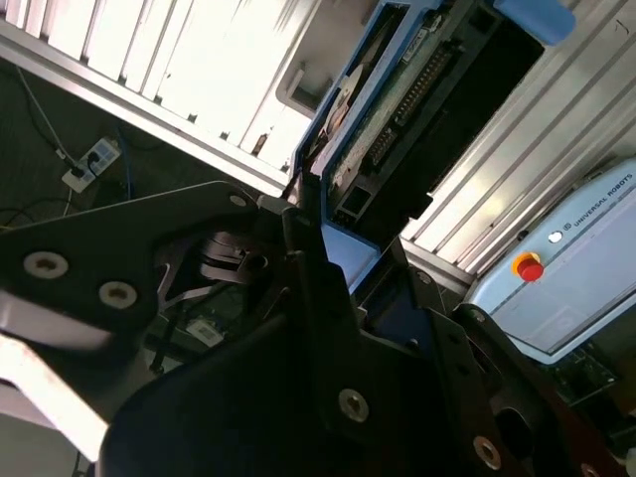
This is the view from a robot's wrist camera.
Looking through the camera, the surface at (60, 239) is about seven centimetres away.
In camera coordinates, the surface at (142, 183) has a depth of one hundred thirty-seven centimetres.
Depth comparison of the surface at (285, 268) and the surface at (98, 417): the farther is the surface at (285, 268).
Measured from the camera, the surface at (587, 355) is one hundred seventy-two centimetres away.
From the lens, the surface at (89, 440) is about six centimetres away.
